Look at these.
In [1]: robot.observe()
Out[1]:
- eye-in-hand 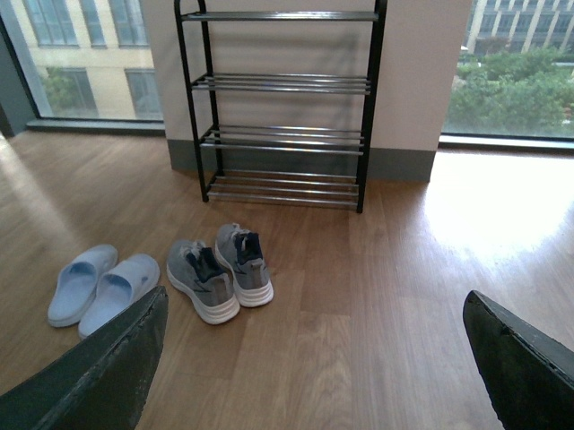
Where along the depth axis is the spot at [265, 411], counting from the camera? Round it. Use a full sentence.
The image puts the spot at [265, 411] at a depth of 23 inches.

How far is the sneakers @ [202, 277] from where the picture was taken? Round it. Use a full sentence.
The z-distance from the camera to the sneakers @ [202, 277] is 27 inches.

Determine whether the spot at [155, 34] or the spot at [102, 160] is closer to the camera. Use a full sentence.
Between the spot at [155, 34] and the spot at [102, 160], the lens is nearest to the spot at [155, 34].

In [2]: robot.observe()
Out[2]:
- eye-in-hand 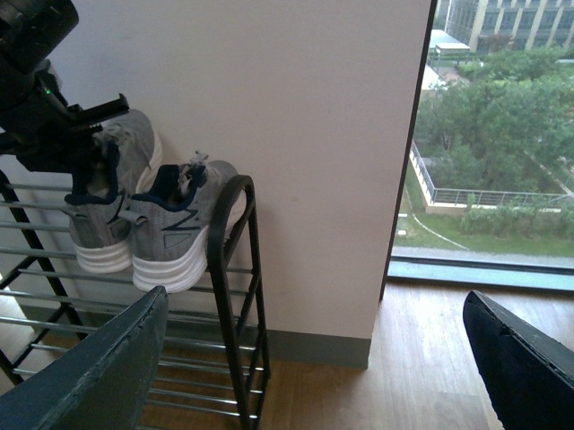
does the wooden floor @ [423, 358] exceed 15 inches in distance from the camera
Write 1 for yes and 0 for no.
1

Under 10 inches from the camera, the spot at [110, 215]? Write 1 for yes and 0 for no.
0

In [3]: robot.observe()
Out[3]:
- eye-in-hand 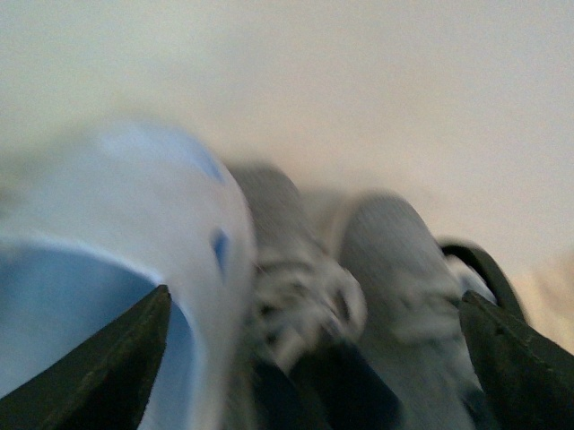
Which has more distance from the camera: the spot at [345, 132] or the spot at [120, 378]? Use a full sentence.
Checking the spot at [120, 378] against the spot at [345, 132], the farther from the camera turns out to be the spot at [345, 132].

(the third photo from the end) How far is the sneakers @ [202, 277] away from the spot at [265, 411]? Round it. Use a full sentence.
The estimated distance from the spot at [265, 411] to the sneakers @ [202, 277] is 10 inches.

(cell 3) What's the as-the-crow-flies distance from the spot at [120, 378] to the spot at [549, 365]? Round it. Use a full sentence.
Measured point to point, the spot at [120, 378] and the spot at [549, 365] are 3 inches apart.

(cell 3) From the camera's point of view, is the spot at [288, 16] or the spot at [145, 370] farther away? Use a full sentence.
Looking at the spot at [145, 370] and the spot at [288, 16], the one further back is the spot at [288, 16].

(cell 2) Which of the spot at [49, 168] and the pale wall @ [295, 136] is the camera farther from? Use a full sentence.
Between the spot at [49, 168] and the pale wall @ [295, 136], the more distant from the lens is the pale wall @ [295, 136].

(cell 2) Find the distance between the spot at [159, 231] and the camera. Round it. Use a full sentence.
Looking through the camera, the spot at [159, 231] is about 16 inches away.

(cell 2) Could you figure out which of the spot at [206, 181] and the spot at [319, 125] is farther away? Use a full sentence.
Between the spot at [319, 125] and the spot at [206, 181], the one that lies farther from the camera is the spot at [319, 125].

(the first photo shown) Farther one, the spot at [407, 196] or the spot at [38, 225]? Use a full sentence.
Of the two, the spot at [407, 196] and the spot at [38, 225], the farther is the spot at [407, 196].

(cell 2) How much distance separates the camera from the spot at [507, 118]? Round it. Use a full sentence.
The spot at [507, 118] sits 34 inches from the camera.

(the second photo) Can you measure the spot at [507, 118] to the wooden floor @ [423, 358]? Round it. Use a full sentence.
Going straight from the spot at [507, 118] to the wooden floor @ [423, 358] covers 25 inches.

